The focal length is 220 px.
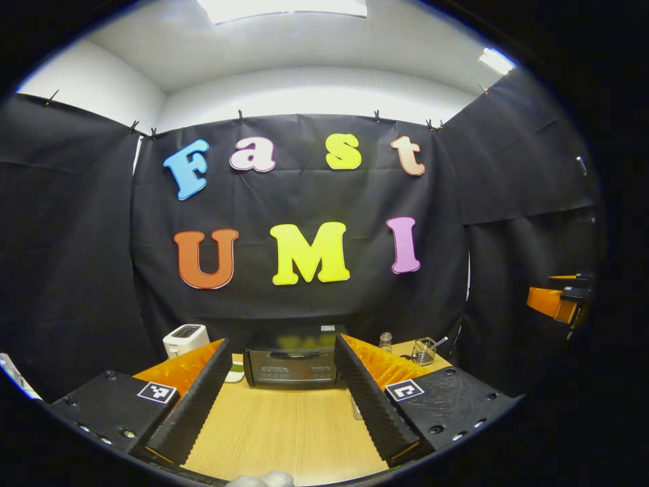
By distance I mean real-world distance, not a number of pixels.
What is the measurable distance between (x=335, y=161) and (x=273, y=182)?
0.318 meters

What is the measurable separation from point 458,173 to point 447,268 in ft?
1.979

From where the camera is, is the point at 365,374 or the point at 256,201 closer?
the point at 365,374

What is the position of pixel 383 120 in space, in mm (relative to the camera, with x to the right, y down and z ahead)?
(375, -784, 1019)

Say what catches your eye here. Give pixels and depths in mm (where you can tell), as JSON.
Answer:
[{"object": "wire-mesh holder", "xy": [424, 351]}, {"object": "small clear glass bottle", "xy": [386, 341]}, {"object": "electric oven", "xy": [292, 364], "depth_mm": 527}]

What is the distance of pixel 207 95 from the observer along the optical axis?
38.06 inches

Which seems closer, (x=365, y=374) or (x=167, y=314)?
(x=365, y=374)

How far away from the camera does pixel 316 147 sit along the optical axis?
958mm

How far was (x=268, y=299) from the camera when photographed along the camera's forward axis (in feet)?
2.871

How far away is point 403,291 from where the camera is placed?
0.955 metres

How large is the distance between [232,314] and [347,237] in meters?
0.641

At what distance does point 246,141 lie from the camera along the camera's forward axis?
91.9 cm

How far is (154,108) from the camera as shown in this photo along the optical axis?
2.867ft

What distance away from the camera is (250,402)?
0.450 metres

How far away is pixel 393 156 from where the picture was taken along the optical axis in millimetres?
1001

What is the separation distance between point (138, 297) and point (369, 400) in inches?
43.14

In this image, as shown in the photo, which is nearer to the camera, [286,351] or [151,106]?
[286,351]

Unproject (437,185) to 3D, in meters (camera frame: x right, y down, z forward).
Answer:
(0.626, -0.348, 1.018)
